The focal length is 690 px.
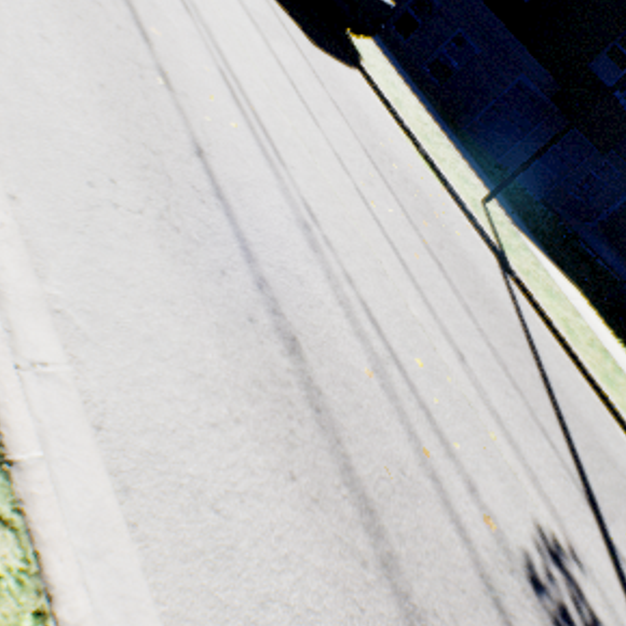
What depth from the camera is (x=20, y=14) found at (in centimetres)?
531

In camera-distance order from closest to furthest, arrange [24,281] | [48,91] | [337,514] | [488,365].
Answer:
[24,281], [337,514], [48,91], [488,365]

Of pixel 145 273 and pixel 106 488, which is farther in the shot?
pixel 145 273

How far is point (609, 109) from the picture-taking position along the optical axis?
19.9 meters

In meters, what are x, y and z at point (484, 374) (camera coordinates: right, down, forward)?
(1.85, 0.62, 7.35)

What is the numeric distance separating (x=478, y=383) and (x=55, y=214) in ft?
14.7

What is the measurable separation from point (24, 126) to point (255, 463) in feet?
8.41

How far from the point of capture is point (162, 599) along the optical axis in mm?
3211

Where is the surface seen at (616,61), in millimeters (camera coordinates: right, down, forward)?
(18033, -14900, 37622)

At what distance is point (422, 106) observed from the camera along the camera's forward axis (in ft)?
47.3

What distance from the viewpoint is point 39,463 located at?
3046mm

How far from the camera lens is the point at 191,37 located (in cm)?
750

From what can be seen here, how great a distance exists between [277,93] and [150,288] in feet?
15.6

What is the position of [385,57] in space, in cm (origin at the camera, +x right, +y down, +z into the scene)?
(168, -592, 1517)

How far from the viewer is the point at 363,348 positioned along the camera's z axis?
581cm

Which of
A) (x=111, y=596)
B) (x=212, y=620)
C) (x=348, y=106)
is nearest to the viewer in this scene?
(x=111, y=596)

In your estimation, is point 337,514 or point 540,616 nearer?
point 337,514

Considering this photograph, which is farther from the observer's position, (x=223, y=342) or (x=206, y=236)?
(x=206, y=236)

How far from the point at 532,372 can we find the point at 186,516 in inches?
236

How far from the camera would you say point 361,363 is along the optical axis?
5.63m

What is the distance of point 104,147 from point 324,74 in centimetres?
647

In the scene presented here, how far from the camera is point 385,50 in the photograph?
51.7 ft

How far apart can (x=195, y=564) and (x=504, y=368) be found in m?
5.26
